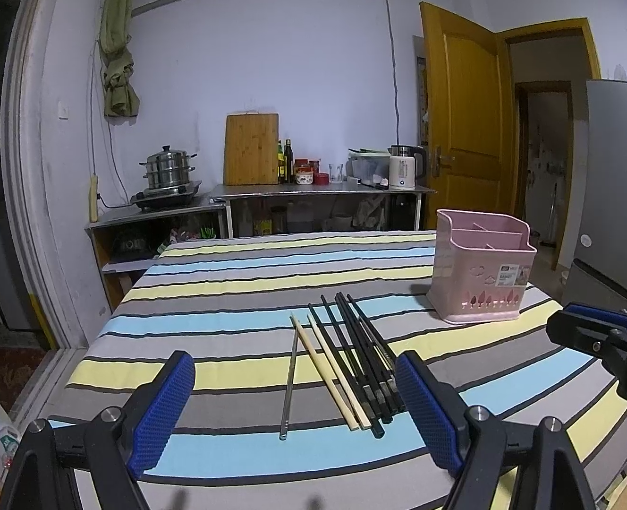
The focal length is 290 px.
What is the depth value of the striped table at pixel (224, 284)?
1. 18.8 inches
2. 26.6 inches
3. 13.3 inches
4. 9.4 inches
1

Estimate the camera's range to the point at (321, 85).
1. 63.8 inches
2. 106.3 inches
1

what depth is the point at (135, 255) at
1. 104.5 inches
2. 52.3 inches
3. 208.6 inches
2

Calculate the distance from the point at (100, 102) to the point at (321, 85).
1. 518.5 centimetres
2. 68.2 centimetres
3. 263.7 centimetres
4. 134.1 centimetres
4

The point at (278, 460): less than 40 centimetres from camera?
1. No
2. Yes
2

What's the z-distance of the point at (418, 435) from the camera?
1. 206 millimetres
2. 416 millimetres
1

